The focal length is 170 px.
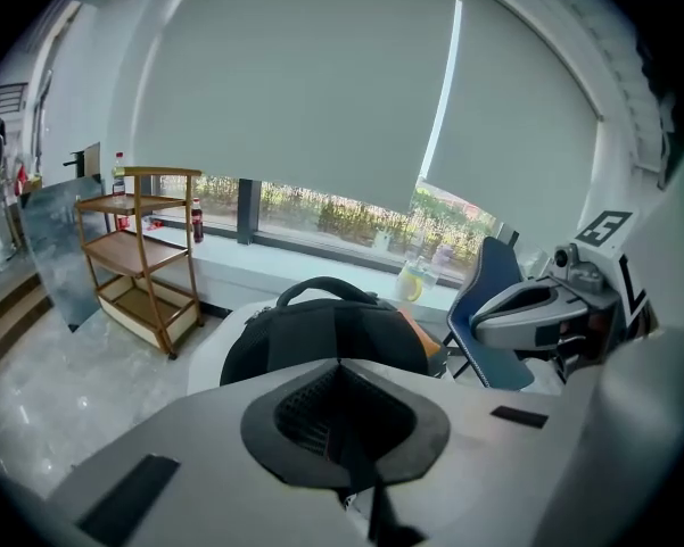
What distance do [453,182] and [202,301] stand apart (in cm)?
164.5

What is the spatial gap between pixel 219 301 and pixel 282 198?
2.411ft

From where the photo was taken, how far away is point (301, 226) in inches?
42.04

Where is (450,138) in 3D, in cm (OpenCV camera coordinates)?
(56.8, -70.9, 66.9)

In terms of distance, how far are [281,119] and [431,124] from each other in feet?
2.434

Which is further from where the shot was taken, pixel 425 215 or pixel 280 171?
pixel 425 215

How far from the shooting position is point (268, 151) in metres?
0.698

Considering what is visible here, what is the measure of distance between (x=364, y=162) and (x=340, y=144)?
0.141 meters

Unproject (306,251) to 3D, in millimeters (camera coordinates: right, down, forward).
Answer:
(-215, -133, 1025)

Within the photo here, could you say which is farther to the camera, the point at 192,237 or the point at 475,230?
the point at 475,230

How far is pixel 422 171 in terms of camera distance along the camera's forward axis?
2.517ft

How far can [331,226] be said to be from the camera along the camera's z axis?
3.521ft

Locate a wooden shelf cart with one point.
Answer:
(145,250)

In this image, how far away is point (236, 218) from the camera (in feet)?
3.335

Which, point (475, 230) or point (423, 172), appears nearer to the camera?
point (423, 172)

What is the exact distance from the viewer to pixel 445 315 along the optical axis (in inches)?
33.81

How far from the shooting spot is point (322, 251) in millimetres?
1034

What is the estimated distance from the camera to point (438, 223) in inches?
41.19
